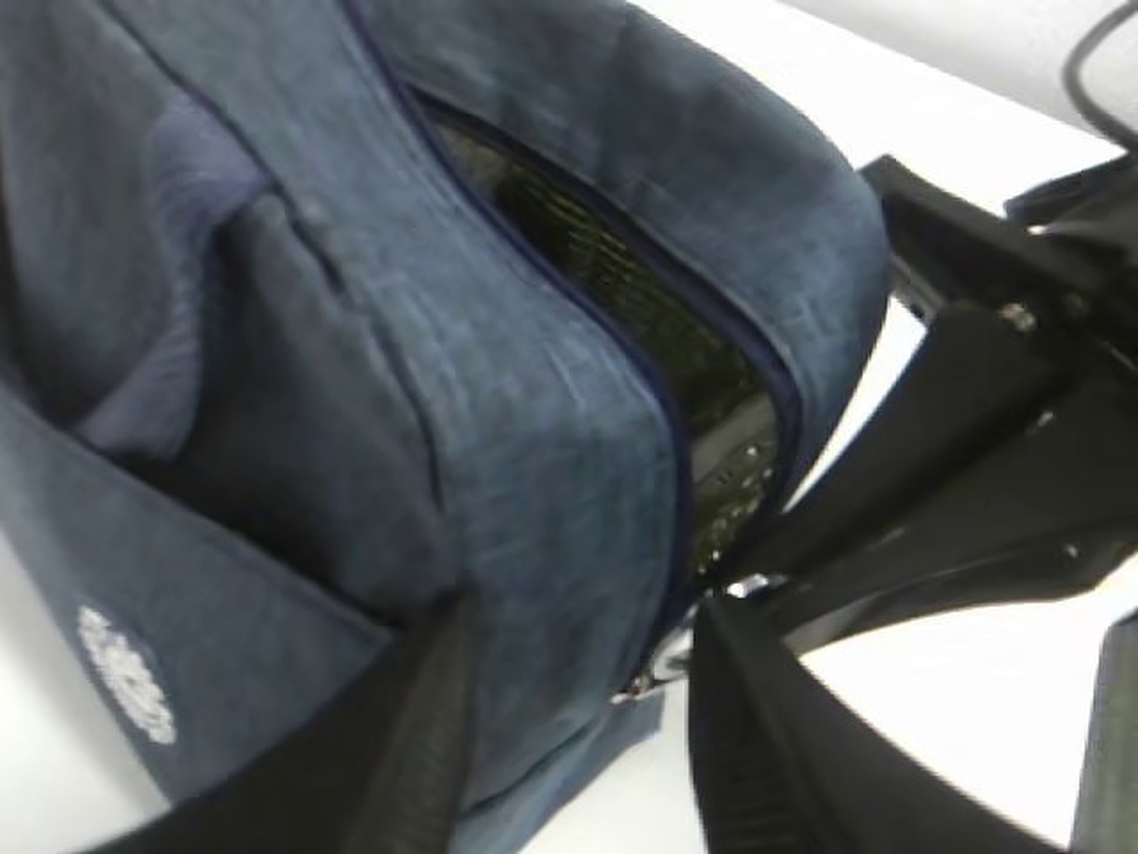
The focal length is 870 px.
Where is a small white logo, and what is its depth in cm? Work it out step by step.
Position in the image: (120, 666)
Endpoints: (82, 607), (171, 742)
Apparent size = sqrt((171 - 82)^2 + (742 - 607)^2) = 162 px
Actual size: about 3.3 cm
Depth = focal length * actual size / apparent size = 870 * 3.3 / 162 = 17.7 cm
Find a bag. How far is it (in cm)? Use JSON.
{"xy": [409, 301], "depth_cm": 11.5}
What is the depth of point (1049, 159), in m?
0.544
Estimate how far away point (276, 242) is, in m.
0.113
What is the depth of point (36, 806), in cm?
22.8
